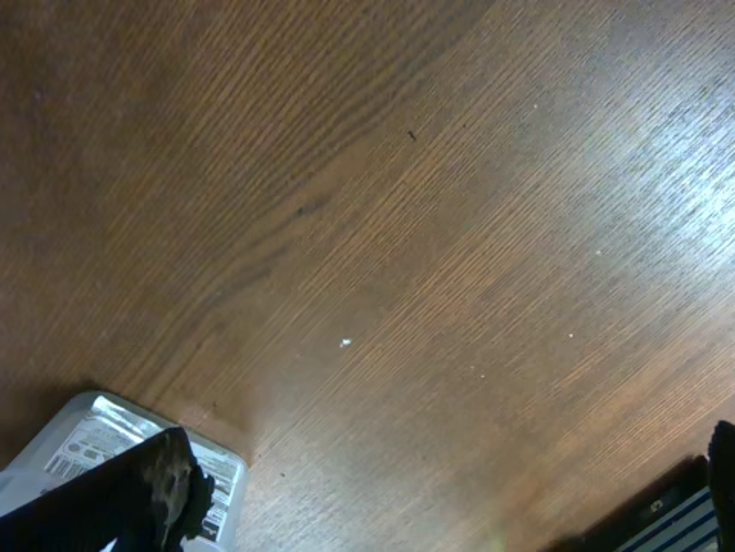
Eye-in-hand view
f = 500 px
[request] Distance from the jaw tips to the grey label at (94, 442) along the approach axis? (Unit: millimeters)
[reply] approx. 124 mm
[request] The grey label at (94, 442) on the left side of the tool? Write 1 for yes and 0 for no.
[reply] 1
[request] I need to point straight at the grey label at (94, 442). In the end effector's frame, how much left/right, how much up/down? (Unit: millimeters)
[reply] left by 178 mm, then down by 115 mm
